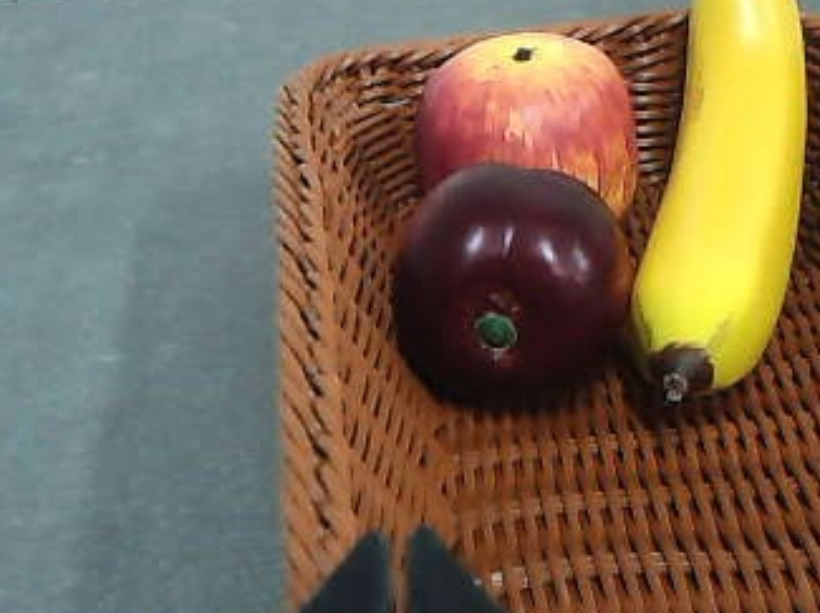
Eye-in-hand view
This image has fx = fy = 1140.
To place a cup beside the dark purple-maroon fruit located at x=513, y=281 on the side away from the banana, should it go right or left of the dark purple-maroon fruit located at x=513, y=281 in the image?
left
Turn the photo upside down with a half-turn. Is the banana then to the right or left of the dark purple-maroon fruit located at x=513, y=281?
left
